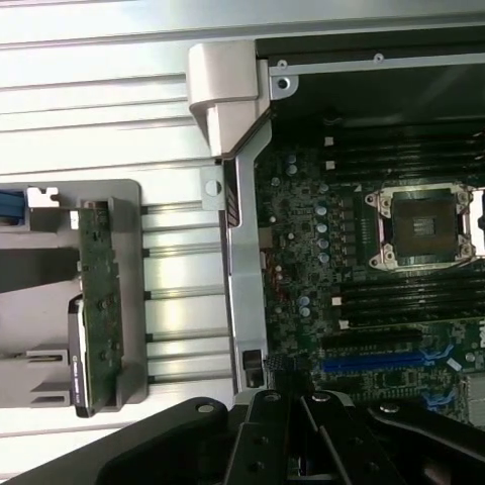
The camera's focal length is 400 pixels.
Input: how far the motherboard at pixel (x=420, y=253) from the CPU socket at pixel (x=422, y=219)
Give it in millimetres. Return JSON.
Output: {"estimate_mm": 30}
